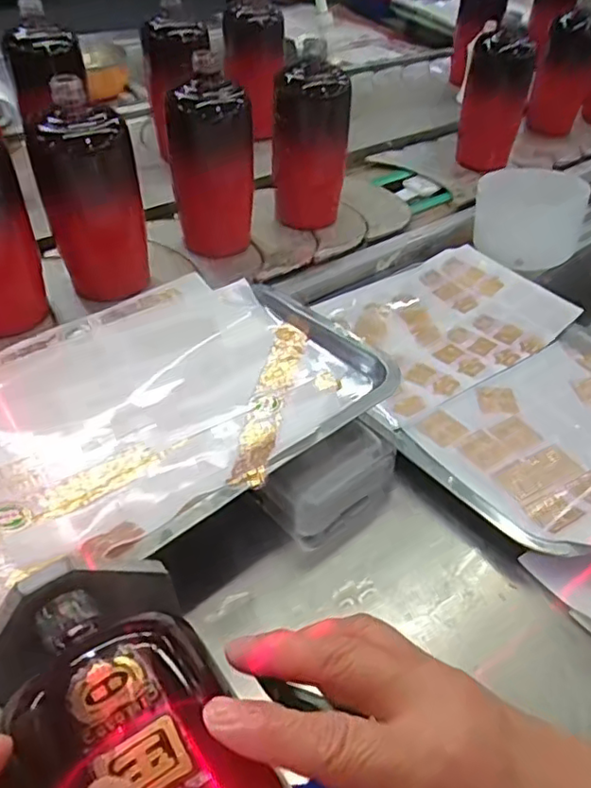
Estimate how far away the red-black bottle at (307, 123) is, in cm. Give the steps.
Opposite edges: (315, 38), (307, 231)
Real size: about 21.9 cm
Size in pixels = sqrt((315 - 307)^2 + (231 - 38)^2) = 193 px
Focal length: about 610 px
Depth = focal length * real size / size in pixels = 610 * 21.9 / 193 = 69.2 cm
